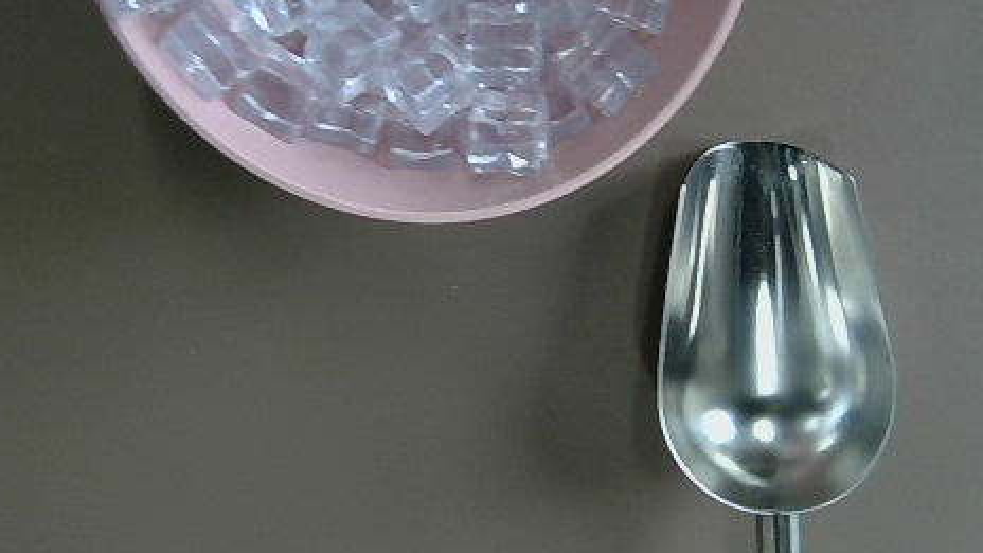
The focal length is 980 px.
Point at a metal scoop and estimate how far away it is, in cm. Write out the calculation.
Position in the image: (776, 380)
Opposite edges: (664, 430), (886, 430)
Apparent size = 886 - 664 = 222 px
Physical size ≈ 9.0 cm
Distance from the camera = focal length × physical size / apparent size = 980 × 9.0 / 222 = 39.7 cm
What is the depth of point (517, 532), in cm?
44.5
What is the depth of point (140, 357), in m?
0.41
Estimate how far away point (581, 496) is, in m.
0.44
